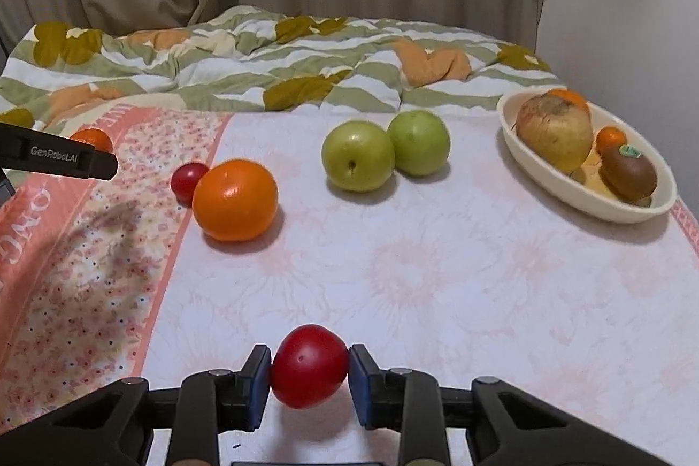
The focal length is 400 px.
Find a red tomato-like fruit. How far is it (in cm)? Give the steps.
Pixel: (308, 366)
Edge pixels: (281, 403), (334, 333)
Size in pixels = sqrt((334 - 281)^2 + (403 - 333)^2) = 88 px
Physical size: about 3.2 cm
Depth = focal length * physical size / size in pixels = 400 * 3.2 / 88 = 14.5 cm
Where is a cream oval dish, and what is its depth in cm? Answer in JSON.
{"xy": [541, 182], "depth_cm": 28.3}
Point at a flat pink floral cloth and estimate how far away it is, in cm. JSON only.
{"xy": [434, 272], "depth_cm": 24.8}
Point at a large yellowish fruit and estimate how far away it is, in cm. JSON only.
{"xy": [553, 129], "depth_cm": 26.3}
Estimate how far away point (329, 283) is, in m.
0.25
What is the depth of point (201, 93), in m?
0.78
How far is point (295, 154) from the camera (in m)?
0.34
